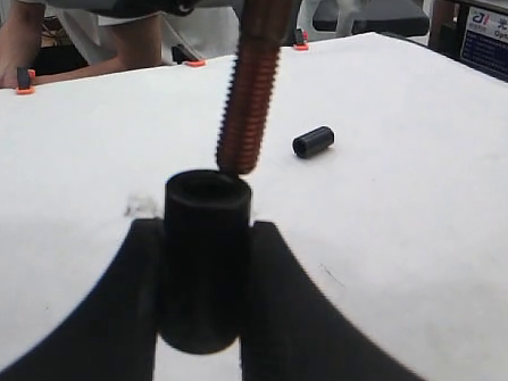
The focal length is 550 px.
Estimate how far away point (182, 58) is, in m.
0.677
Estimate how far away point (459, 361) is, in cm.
26.0
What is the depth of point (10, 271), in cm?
32.4
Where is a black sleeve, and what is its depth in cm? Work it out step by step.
Pixel: (208, 257)
Edges: (197, 354), (211, 169)
Apparent size = sqrt((211 - 197)^2 + (354 - 169)^2) = 186 px
Physical size ≈ 3.5 cm
Depth = focal length * physical size / apparent size = 550 * 3.5 / 186 = 10.3 cm
